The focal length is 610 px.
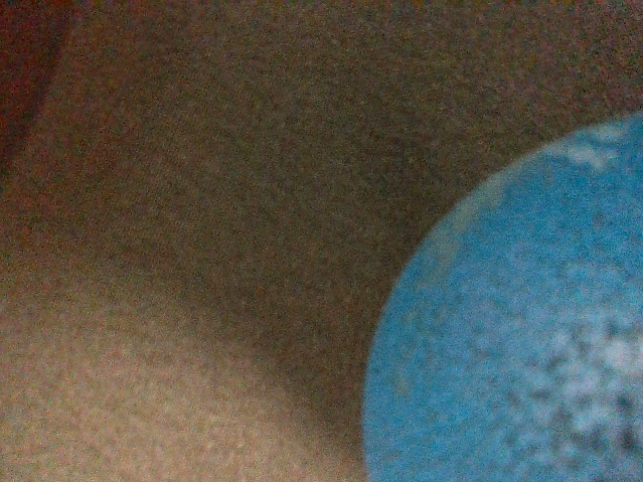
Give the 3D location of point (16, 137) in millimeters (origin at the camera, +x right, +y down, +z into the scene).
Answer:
(-49, -17, 101)

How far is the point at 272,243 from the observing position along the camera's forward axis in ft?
0.327

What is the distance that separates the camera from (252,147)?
100 millimetres

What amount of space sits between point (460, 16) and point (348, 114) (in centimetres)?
2.3

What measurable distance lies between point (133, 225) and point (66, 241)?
0.011 metres

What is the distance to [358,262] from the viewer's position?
0.326 feet

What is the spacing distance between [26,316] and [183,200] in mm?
32

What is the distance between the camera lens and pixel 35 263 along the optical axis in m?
0.101

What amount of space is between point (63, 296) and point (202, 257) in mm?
23

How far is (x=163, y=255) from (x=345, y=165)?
3.3 cm

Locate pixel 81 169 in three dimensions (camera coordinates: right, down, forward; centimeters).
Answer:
(-3.9, -1.2, 10.0)

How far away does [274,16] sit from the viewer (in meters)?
0.099

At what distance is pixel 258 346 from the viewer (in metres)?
0.100

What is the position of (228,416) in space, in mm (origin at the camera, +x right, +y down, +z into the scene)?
(-15, 29, 100)

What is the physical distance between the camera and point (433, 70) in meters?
0.099

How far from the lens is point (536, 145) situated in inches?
3.87

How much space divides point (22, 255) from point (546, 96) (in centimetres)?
8.8

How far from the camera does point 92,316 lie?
101 millimetres
